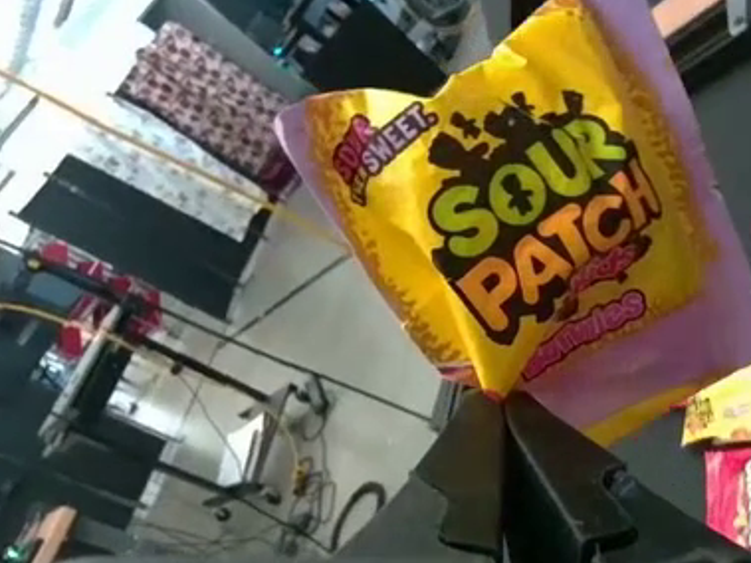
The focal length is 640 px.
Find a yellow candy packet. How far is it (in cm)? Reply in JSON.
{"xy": [516, 191], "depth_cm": 10.2}
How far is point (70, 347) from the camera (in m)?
2.781
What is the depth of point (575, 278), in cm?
10.6
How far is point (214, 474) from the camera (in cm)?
314.8
